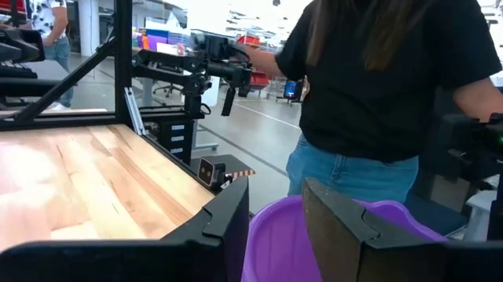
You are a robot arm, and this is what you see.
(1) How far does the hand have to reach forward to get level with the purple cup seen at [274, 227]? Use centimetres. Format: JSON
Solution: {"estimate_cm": 7.5}
